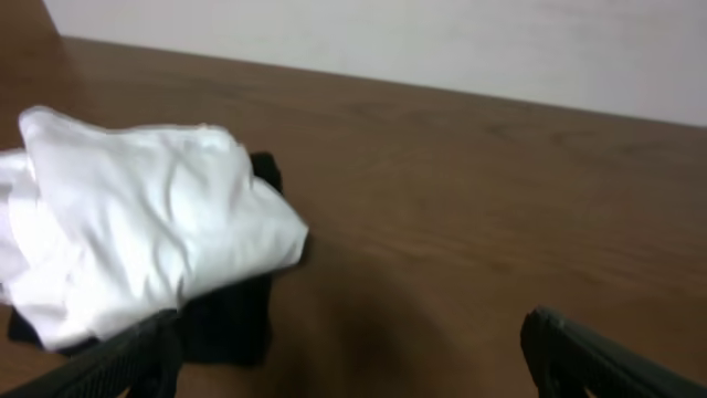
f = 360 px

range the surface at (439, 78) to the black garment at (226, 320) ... 0.484 m
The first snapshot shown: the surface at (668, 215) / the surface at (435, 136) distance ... 0.293 m
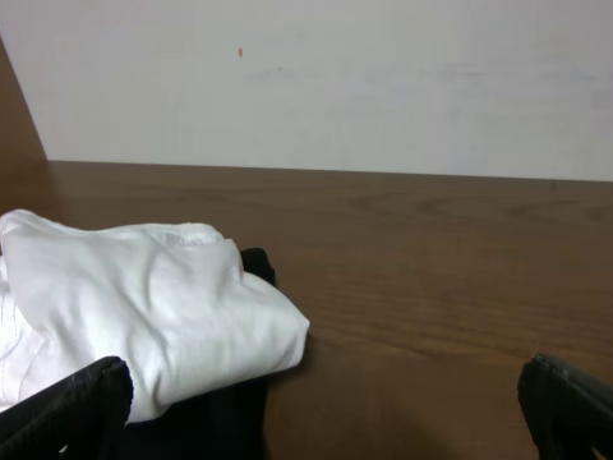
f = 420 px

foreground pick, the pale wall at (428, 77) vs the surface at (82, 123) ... The pale wall at (428, 77)
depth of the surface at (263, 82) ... 0.576 m
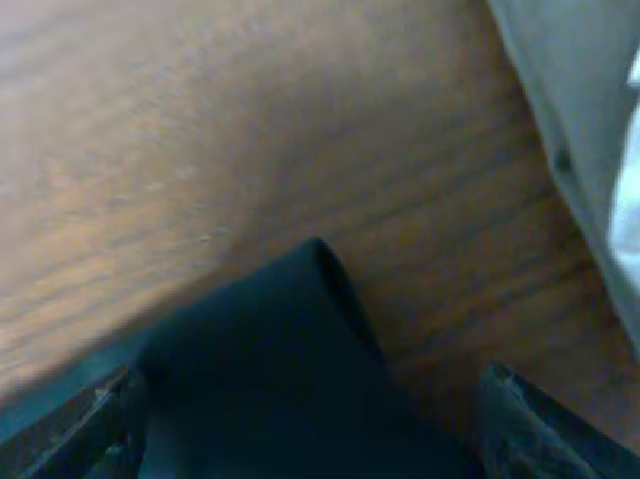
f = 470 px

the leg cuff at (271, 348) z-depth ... 0.109 m
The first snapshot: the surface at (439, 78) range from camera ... 0.573 m
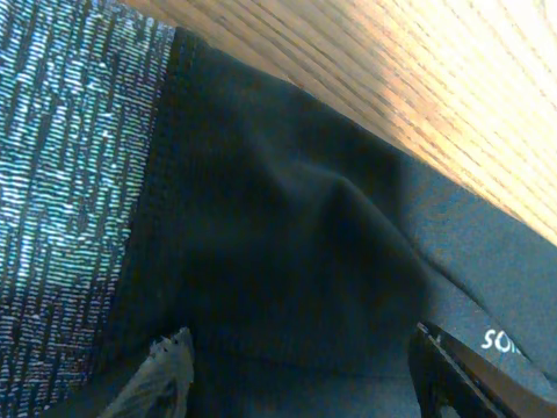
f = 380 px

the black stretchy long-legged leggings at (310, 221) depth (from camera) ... 0.112 m
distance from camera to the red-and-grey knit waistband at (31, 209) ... 0.086 m
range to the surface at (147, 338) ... 0.094 m
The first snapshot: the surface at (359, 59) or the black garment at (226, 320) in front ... The black garment at (226, 320)
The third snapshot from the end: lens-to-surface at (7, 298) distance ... 0.243 m
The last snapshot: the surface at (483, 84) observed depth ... 0.155 m
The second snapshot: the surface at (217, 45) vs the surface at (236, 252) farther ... The surface at (217, 45)
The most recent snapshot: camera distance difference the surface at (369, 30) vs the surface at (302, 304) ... 0.023 m
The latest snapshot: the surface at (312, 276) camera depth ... 0.112 m
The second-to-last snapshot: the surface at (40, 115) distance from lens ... 0.130 m
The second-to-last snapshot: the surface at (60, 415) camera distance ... 0.069 m
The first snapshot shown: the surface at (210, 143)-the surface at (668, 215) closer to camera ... The surface at (210, 143)
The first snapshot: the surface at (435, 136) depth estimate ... 0.490 m
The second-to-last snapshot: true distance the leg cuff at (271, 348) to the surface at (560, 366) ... 0.061 m
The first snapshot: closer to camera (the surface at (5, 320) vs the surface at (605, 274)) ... The surface at (5, 320)
